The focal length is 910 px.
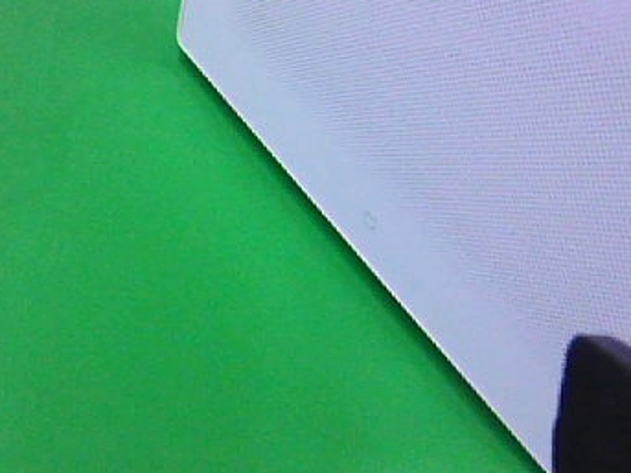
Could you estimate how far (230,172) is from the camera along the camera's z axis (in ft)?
1.123

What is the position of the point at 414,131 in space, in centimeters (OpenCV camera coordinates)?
(3.1, -3.3, 28.9)

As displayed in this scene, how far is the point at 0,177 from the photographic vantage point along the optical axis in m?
0.319

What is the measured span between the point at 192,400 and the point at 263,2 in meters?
0.144

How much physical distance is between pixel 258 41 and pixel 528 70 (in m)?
0.125

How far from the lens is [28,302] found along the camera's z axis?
290 millimetres

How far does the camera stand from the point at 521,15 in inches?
9.29

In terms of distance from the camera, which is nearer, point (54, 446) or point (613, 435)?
point (613, 435)

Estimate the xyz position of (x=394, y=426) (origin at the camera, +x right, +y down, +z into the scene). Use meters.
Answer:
(0.024, 0.058, 0.290)

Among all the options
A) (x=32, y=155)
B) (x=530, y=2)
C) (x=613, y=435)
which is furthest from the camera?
(x=32, y=155)

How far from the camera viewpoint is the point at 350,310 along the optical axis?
0.312 meters

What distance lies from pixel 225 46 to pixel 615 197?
0.568ft

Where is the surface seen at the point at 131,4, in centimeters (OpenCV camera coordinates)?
(-8.1, -10.3, 39.0)

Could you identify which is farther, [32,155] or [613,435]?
[32,155]

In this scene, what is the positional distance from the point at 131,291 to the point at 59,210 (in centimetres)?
4.3

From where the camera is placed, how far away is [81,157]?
332 millimetres

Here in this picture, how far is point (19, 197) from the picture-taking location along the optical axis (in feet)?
1.033

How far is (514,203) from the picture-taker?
0.874ft

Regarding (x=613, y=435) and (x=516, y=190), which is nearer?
(x=613, y=435)

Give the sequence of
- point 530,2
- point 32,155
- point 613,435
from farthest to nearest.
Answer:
1. point 32,155
2. point 530,2
3. point 613,435

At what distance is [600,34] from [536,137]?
3.6cm

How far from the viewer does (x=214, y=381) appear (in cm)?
28.6

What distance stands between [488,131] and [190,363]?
0.115 meters
